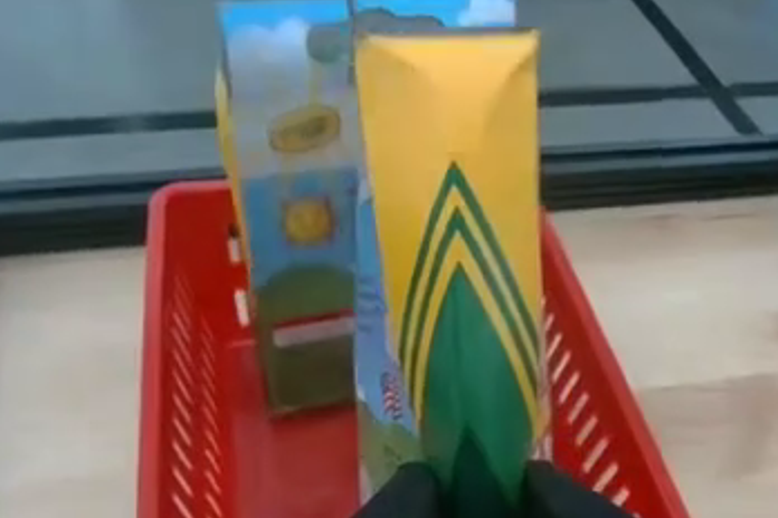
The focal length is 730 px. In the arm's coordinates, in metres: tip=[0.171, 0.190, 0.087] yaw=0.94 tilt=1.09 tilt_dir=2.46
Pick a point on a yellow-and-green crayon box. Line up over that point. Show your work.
Yellow-and-green crayon box: at (446, 248)
Where the gripper would land: (482, 489)
Error right in the image ≈ -0.010 m
Error up in the image ≈ 0.015 m
Image right, in the arm's axes = (cos(yaw), sin(yaw)) = (cos(0.94), sin(0.94)) = (0.590, 0.808)
Image up, in the arm's axes = (-sin(yaw), cos(yaw)) = (-0.808, 0.590)
Move = error right × image right + error up × image up = -0.010 × (0.590, 0.808) + 0.015 × (-0.808, 0.590) = (-0.018, 0.001) m
New position = tip + move = (0.171, 0.190) + (-0.018, 0.001) = (0.153, 0.191) m
Distance to move = √((-0.018)² + 0.001²) = 0.018 m
Already lined up (within 0.02 m)? 0.018 < 0.02, so yes
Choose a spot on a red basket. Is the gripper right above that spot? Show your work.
Red basket: at (177, 427)
Where the gripper would land: (482, 489)
Error right in the image ≈ -0.063 m
Error up in the image ≈ 0.046 m
Image right, in the arm's axes = (cos(yaw), sin(yaw)) = (cos(0.94), sin(0.94)) = (0.590, 0.808)
Image up, in the arm's axes = (-sin(yaw), cos(yaw)) = (-0.808, 0.590)
Move = error right × image right + error up × image up = -0.063 × (0.590, 0.808) + 0.046 × (-0.808, 0.590) = (-0.074, -0.024) m
New position = tip + move = (0.171, 0.190) + (-0.074, -0.024) = (0.097, 0.166) m
Distance to move = √((-0.074)² + (-0.024)²) = 0.078 m
Lined up (within 0.02 m)? 0.078 ≥ 0.02, so no
